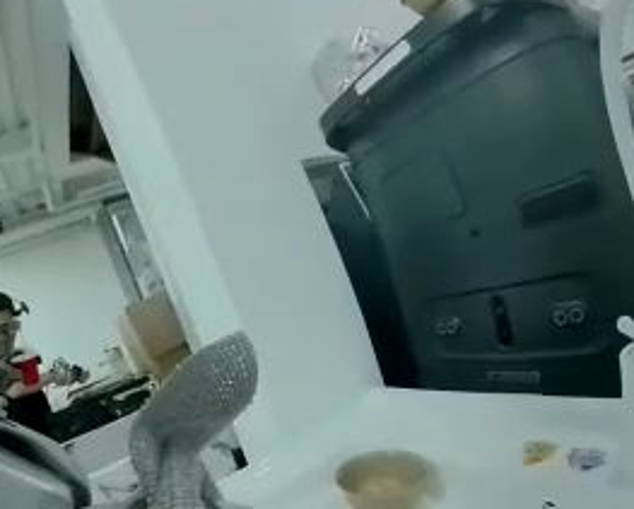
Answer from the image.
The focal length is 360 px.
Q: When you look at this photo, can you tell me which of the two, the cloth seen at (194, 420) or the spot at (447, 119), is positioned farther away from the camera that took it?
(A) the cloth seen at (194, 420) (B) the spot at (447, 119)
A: B
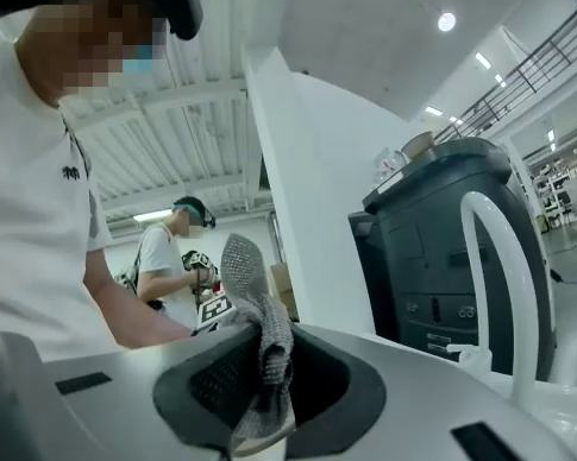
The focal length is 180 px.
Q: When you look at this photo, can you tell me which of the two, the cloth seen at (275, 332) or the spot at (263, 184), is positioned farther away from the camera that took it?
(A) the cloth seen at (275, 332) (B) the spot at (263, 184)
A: B
